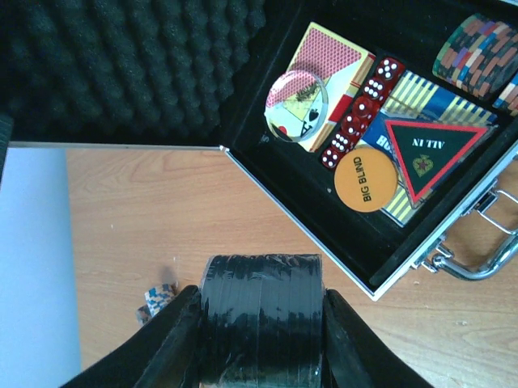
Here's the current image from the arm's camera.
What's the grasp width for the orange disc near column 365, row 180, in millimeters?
48 millimeters wide.
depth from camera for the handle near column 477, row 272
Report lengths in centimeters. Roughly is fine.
Maybe 21 centimeters.
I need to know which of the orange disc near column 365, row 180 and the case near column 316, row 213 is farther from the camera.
The case, by depth.
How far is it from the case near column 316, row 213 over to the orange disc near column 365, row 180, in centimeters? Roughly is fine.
They're about 6 centimeters apart.
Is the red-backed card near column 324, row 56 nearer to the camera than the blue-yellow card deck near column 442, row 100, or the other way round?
I'd say the blue-yellow card deck.
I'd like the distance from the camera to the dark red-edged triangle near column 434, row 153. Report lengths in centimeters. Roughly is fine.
The camera is 20 centimeters from the dark red-edged triangle near column 434, row 153.
